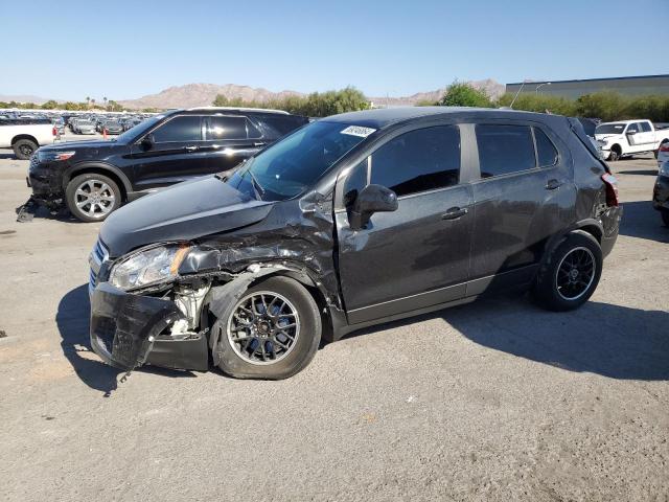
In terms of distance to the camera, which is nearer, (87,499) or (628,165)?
(87,499)

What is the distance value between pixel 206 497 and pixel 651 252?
672 cm

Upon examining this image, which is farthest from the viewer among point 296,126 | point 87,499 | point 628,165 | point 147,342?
point 628,165

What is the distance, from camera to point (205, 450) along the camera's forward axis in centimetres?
288

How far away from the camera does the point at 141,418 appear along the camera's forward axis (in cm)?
315

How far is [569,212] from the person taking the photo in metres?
4.66

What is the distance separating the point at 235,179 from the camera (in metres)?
4.57

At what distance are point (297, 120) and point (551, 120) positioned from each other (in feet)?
18.4

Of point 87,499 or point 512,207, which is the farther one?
point 512,207

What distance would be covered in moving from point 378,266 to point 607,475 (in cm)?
189

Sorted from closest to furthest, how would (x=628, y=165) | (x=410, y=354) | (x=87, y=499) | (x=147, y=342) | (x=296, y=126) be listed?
(x=87, y=499) < (x=147, y=342) < (x=410, y=354) < (x=296, y=126) < (x=628, y=165)

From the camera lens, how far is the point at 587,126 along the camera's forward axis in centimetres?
660

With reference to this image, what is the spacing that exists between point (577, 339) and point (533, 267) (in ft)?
2.34

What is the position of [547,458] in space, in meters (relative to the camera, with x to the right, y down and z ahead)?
(1.17, 1.14, 2.83)

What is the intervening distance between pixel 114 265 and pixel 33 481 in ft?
4.41

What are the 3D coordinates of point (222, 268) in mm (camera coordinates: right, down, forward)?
(-744, 114, 3414)

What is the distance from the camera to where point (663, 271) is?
6125 mm

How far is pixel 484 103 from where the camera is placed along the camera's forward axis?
54438 mm

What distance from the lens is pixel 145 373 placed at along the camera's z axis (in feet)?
12.1

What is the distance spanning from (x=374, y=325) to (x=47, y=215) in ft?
24.6

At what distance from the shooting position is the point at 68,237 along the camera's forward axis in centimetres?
764

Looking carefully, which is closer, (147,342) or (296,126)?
(147,342)

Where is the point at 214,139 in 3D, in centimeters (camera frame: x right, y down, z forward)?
(-210, -195, 903)
